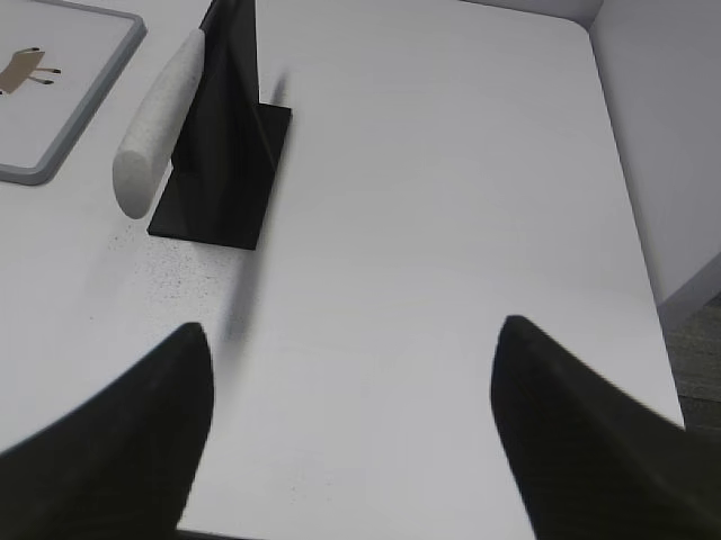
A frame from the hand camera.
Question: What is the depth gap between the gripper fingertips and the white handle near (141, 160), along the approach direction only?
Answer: I'd say 14.8 cm.

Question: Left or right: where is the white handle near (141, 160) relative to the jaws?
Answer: Should be left.

